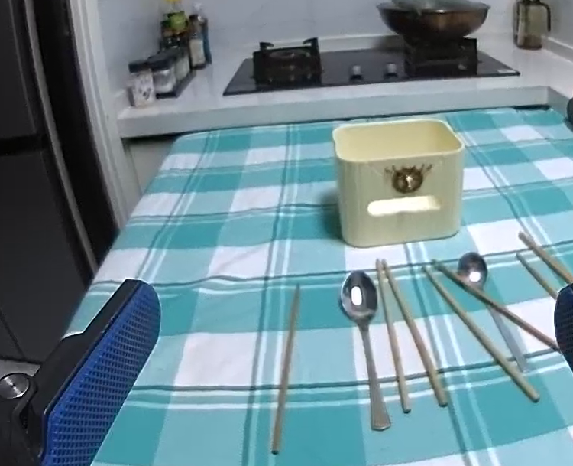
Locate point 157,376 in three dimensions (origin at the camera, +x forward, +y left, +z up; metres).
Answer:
(0.454, 0.133, -0.148)

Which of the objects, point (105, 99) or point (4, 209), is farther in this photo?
point (4, 209)

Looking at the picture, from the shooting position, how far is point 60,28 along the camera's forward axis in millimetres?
858

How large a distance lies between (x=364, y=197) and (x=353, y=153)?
0.110 m

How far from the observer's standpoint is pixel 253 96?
1.068 m

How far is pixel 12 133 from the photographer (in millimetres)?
1014

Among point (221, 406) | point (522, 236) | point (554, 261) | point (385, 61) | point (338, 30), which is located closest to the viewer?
point (221, 406)

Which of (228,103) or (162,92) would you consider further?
(162,92)

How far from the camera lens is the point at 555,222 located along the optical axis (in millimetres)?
589

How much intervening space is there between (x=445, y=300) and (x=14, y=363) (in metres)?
1.559

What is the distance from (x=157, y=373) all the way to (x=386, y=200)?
0.335 metres

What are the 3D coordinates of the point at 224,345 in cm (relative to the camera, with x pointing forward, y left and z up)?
(48.7, 6.6, -11.9)

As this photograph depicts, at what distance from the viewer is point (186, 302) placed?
1.816ft

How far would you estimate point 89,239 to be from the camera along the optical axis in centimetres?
114.3

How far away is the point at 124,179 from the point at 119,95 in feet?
0.665

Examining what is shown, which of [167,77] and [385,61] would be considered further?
[385,61]

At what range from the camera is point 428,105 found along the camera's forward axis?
0.988 meters

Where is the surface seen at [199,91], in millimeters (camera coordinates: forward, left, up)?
(1159, 230, 353)

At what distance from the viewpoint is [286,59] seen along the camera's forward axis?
3.890 ft

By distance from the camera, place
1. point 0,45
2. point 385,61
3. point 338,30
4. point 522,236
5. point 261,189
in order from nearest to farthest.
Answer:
1. point 522,236
2. point 261,189
3. point 0,45
4. point 385,61
5. point 338,30

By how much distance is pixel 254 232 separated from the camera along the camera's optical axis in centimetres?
67.1

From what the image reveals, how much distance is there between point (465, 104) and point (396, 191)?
54.9cm

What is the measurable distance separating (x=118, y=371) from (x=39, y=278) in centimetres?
132.0
